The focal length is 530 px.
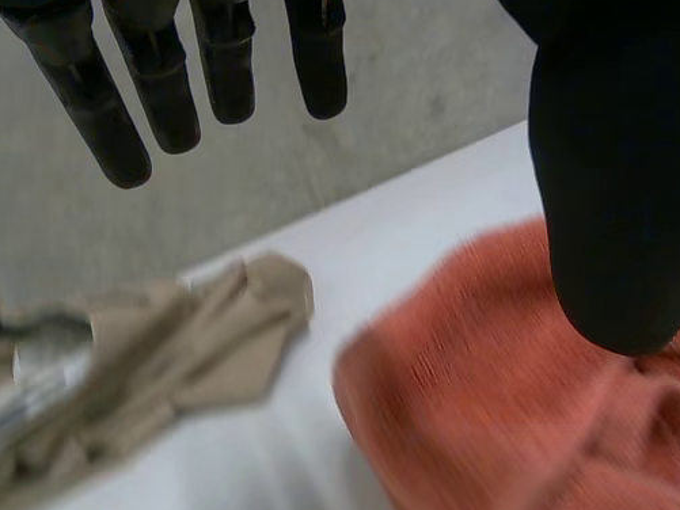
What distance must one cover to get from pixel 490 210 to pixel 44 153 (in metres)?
0.514

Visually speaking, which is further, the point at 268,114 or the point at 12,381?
the point at 268,114

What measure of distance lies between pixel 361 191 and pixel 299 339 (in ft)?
1.307

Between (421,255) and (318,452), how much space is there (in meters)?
0.241

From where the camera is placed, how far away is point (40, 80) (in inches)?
23.85

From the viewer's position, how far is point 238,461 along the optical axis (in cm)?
31.5

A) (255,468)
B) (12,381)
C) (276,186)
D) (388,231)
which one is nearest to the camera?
(255,468)

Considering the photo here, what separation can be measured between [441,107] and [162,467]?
63.8cm

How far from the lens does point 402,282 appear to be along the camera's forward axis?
1.501ft

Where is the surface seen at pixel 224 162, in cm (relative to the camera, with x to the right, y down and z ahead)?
(-15.1, -12.1, 70.2)

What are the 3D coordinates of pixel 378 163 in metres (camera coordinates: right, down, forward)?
(0.055, -0.132, 0.780)

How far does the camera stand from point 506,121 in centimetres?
83.8

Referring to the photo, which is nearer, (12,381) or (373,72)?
(12,381)

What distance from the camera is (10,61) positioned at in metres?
0.591

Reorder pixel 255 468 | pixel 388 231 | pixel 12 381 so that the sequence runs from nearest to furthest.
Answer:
pixel 255 468 < pixel 12 381 < pixel 388 231

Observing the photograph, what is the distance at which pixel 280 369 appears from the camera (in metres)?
0.388

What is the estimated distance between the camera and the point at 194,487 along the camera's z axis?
306 millimetres

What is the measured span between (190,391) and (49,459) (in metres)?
0.099

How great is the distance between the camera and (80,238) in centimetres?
66.1

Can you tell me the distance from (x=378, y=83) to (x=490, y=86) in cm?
18.4

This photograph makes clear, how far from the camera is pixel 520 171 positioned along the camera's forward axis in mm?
620

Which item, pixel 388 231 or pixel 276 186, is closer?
pixel 388 231

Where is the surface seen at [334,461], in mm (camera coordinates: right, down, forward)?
(-3, 116, 291)
